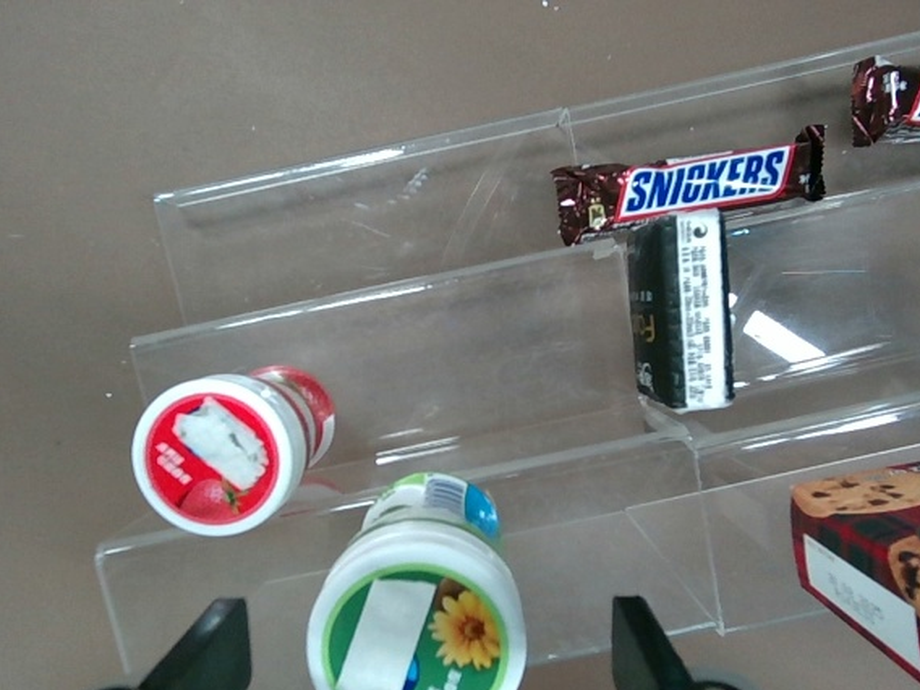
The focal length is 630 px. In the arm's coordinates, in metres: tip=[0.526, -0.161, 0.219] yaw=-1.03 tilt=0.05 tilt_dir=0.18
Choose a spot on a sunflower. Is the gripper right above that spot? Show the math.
Sunflower: at (417, 635)
Going straight down, the gripper lands at: (433, 604)
Gap right in the image ≈ -0.004 m
Gap up in the image ≈ -0.007 m
Image right, in the arm's axes = (cos(yaw), sin(yaw)) = (cos(-1.03), sin(-1.03)) = (0.515, -0.857)
Image up, in the arm's axes = (-sin(yaw), cos(yaw)) = (0.857, 0.515)
Move = gap right × image right + gap up × image up = -0.004 × (0.515, -0.857) + (-0.007) × (0.857, 0.515) = (-0.008, 0.000) m
Target = tip + move = (0.526, -0.161) + (-0.008, 0.000) = (0.518, -0.161) m
Length of the move = √((-0.008)² + 0.000²) = 0.008 m
Lined up (within 0.02 m)? 0.008 < 0.02, so yes
